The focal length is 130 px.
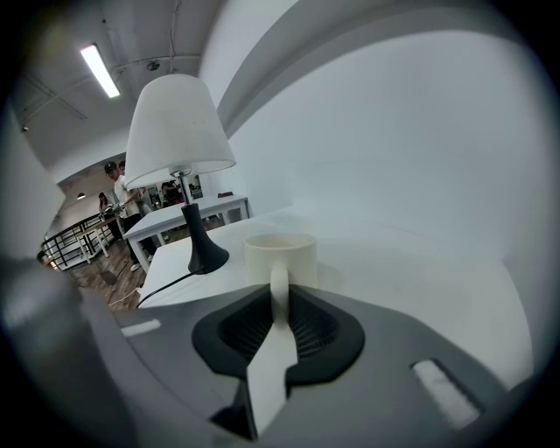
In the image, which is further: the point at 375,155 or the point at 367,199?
the point at 367,199

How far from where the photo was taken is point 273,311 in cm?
9.5

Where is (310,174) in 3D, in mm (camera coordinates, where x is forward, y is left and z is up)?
(491, -105, 184)

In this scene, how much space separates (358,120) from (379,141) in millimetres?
87

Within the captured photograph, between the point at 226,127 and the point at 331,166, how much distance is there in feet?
3.956

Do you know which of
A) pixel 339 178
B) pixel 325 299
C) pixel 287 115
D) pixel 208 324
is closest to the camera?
pixel 208 324

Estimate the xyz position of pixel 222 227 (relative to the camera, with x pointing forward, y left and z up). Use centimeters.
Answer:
(45.3, 22.1, -2.0)

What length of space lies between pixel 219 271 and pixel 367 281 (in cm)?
26.1

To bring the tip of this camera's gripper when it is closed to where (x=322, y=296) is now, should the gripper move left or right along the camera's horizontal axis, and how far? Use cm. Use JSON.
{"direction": "right", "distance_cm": 3.4}

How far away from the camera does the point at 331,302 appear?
2.89 inches

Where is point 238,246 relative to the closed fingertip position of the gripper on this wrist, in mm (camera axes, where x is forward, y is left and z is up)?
(210, 106, -9)

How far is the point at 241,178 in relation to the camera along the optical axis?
1.061m

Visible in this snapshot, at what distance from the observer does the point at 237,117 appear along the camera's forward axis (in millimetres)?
832

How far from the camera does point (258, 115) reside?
0.628m

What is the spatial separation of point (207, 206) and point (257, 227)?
74.5 cm

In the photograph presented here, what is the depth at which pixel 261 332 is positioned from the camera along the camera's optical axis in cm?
8.1

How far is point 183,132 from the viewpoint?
112 millimetres

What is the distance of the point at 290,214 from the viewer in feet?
1.685

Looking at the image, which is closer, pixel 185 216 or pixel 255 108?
pixel 185 216

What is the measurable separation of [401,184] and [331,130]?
26.5 cm

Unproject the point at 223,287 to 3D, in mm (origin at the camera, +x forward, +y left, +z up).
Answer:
(192, 98, -108)

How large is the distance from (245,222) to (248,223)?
0.89 inches

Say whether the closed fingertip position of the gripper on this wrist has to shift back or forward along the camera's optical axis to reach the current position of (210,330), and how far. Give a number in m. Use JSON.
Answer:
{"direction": "back", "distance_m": 0.061}

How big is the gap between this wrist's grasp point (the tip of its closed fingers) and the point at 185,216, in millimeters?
215

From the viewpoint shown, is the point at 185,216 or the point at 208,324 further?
the point at 185,216

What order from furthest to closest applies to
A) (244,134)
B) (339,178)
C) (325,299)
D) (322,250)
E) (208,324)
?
(244,134) → (339,178) → (322,250) → (325,299) → (208,324)

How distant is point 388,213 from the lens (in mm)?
302
